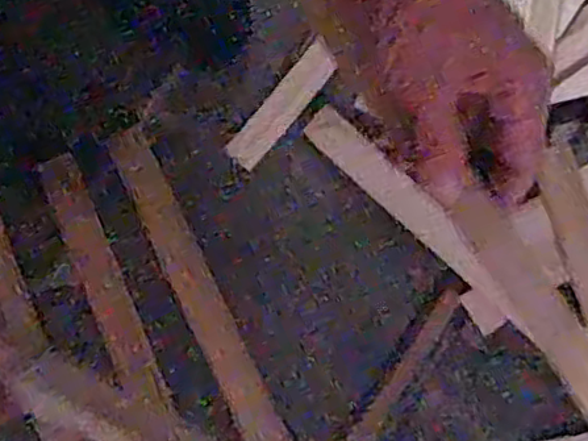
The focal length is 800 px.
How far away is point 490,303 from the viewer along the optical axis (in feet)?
1.45

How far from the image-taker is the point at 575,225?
44.2 cm

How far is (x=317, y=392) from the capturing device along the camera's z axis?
437 mm

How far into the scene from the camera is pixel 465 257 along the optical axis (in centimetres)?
44.6

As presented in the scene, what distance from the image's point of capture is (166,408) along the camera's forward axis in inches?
16.69

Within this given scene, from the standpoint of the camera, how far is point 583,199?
444 millimetres

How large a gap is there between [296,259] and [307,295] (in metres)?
0.02

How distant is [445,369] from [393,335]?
3.2cm

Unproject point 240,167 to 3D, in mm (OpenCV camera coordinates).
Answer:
(-31, -31, 450)

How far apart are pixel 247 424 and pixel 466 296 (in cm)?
13.4

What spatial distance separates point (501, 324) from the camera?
1.454 feet

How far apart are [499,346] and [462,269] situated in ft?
0.14

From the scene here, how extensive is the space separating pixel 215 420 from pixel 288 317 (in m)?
0.07

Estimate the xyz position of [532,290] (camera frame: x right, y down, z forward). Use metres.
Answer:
(0.127, 0.036, 0.443)

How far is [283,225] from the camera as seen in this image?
1.472 feet

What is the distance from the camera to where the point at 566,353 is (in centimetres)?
44.1

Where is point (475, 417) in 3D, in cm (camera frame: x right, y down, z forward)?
(9.4, 10.2, 44.0)
